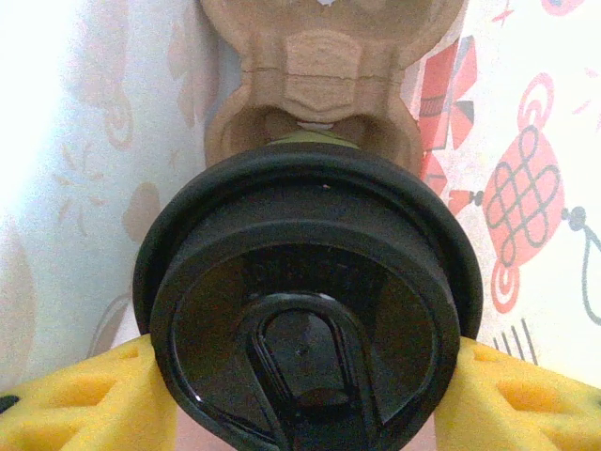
Operator: the depth at the coffee cup at (310, 282)?
Robot: 75 millimetres.
Operator: the depth at the brown pulp carrier at (324, 66)?
Robot: 156 millimetres.
Operator: the depth at the point at (355, 320)?
Robot: 77 millimetres.
Operator: the depth at the point at (350, 175)?
Robot: 80 millimetres.
Operator: the depth at the point at (57, 157)?
Robot: 75 millimetres.
Operator: the depth at the point at (526, 325)?
Robot: 92 millimetres.
Operator: Using depth, how far is the coffee cup at (310, 282) from the brown pulp carrier at (324, 66)?
Robot: 113 millimetres.
